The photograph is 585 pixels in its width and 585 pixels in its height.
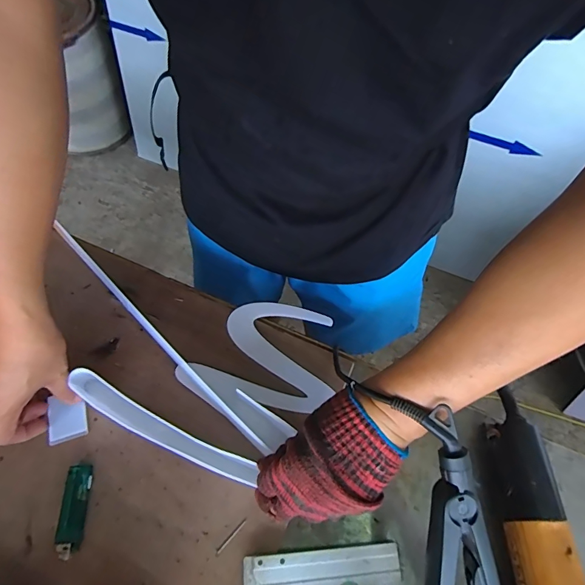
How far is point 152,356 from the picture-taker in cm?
48.2

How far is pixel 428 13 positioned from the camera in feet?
0.638

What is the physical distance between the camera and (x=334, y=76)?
0.799 ft

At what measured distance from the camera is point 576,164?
38.49 inches

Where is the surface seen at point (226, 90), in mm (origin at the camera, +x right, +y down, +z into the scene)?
(-47, -144, 286)

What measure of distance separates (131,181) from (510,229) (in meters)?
1.369

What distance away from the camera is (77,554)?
0.384 metres

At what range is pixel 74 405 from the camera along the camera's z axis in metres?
0.446

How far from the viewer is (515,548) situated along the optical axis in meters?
0.375

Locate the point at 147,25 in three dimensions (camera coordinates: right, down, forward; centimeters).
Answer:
(-45.7, -83.9, 126.7)

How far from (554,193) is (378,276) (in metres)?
0.754

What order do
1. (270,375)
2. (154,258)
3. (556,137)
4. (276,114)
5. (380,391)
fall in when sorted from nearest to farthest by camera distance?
(276,114)
(380,391)
(270,375)
(556,137)
(154,258)

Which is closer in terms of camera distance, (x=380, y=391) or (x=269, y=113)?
(x=269, y=113)

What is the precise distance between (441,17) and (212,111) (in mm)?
197

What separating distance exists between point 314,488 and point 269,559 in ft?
0.408

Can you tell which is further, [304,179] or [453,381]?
[304,179]

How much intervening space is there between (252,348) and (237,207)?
0.170 meters

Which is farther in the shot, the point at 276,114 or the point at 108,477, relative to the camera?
the point at 108,477

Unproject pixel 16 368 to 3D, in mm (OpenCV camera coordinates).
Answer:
(-248, 68, 362)

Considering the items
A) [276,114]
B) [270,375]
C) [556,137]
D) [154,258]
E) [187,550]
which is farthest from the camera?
[154,258]

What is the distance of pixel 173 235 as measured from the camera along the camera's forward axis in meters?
1.497

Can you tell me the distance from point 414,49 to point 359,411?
0.255 metres

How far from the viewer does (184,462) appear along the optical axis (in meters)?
0.428
